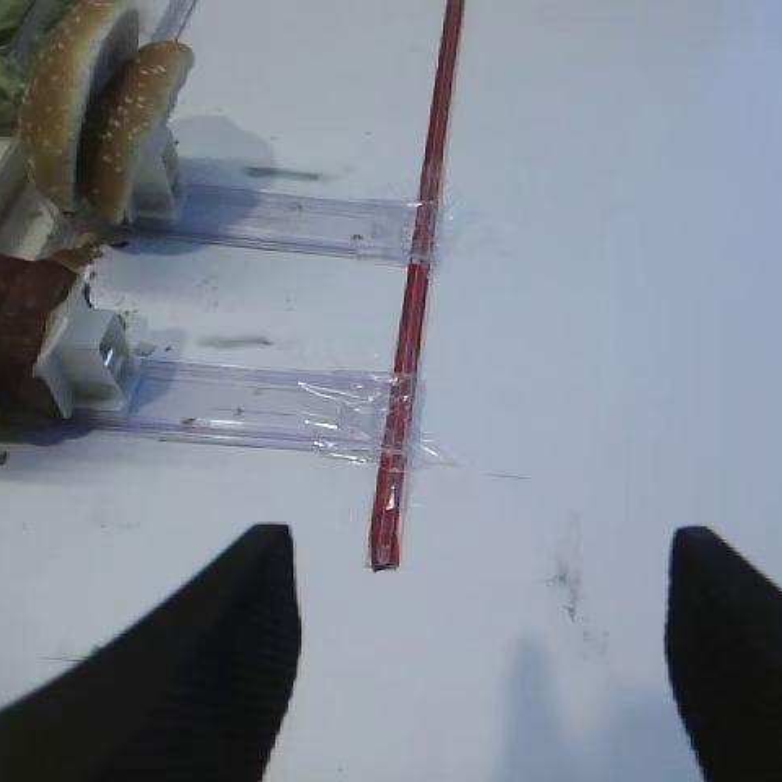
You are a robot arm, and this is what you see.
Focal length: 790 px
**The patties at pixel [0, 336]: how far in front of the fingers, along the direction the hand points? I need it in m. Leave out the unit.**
0.161

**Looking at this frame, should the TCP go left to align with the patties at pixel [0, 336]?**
Yep.

